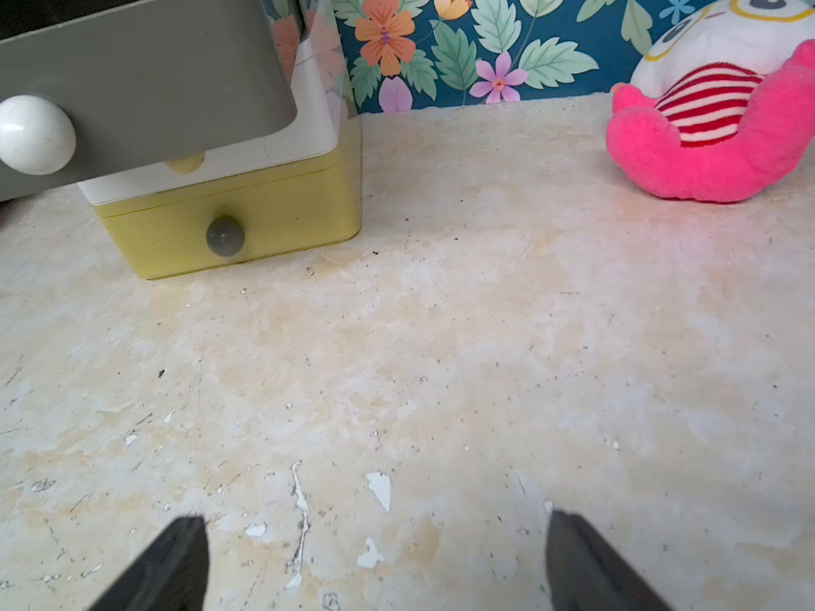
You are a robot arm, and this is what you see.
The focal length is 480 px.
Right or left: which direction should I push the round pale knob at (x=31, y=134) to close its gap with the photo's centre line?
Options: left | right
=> right
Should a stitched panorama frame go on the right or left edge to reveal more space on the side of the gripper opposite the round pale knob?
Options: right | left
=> right
